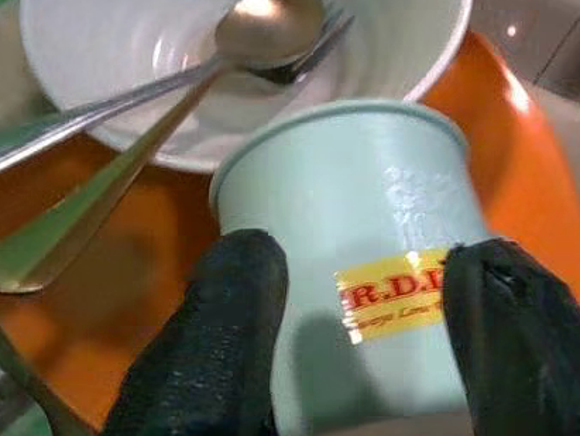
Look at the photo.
- How far is the spot at pixel [127, 131] from where the picture was taken? Tell me briefly.
- It's 20.0 cm away.
- Could you estimate how far the spot at pixel [332, 392] is from the camera? Tell me briefly.
- It's roughly 12.3 cm from the lens.
- Estimate how far from the lens the spot at pixel [481, 83] is. Tell me briefly.
- That's 23.9 cm.
- Say the depth of the spot at pixel [400, 164]. Tell me briefly.
- Maybe 15.0 cm.
- Who's farther from the camera here, the spot at pixel [295, 394] or the spot at pixel [106, 433]? Tell me briefly.
- The spot at pixel [295, 394], I'd say.
- Tell me the distance from the viewpoint to the spot at pixel [483, 388]. Tell me briefly.
- It's roughly 8.1 cm from the lens.
- Could you work out the distance between the spot at pixel [106, 433] and the spot at pixel [483, 388]? Tell me briefly.
- Around 5.1 cm.
